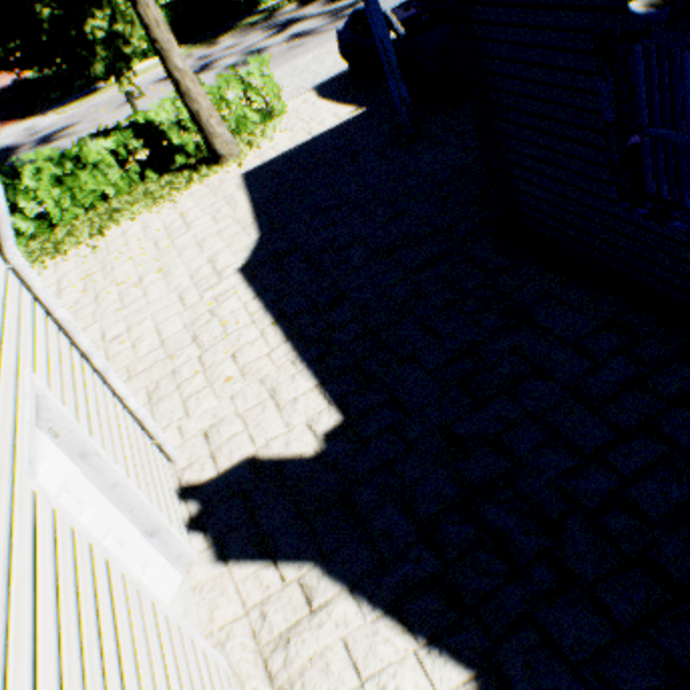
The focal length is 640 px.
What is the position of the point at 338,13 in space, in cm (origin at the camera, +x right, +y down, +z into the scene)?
(-11, -1156, 2257)

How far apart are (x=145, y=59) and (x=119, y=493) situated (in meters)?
28.0

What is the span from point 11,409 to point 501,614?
3.35m

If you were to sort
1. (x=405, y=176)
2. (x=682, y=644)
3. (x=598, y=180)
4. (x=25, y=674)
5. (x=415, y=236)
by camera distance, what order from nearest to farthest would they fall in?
(x=25, y=674), (x=682, y=644), (x=598, y=180), (x=415, y=236), (x=405, y=176)

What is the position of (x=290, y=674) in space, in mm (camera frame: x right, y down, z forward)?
(-363, 2326, 4563)

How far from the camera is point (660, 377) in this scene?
5289 mm

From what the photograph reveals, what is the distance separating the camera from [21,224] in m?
14.3

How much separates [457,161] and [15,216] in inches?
414

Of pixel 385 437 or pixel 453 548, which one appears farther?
pixel 385 437

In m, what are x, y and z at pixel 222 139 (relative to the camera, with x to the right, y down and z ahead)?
(-2.52, -4.31, 13.79)

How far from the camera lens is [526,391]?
576 cm

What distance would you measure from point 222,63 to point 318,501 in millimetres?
20870

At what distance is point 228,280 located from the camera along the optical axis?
9696 millimetres

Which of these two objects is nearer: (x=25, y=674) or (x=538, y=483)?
(x=25, y=674)

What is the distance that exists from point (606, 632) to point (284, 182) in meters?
9.75

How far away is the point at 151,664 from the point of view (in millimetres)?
3642

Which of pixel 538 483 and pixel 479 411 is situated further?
pixel 479 411

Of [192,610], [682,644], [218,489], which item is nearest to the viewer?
[682,644]

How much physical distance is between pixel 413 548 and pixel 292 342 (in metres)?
3.44

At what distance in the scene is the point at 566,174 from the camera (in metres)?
6.17

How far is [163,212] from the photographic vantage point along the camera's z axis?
13061 mm

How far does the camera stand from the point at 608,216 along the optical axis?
19.3 ft

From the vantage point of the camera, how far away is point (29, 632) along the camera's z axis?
8.96 ft
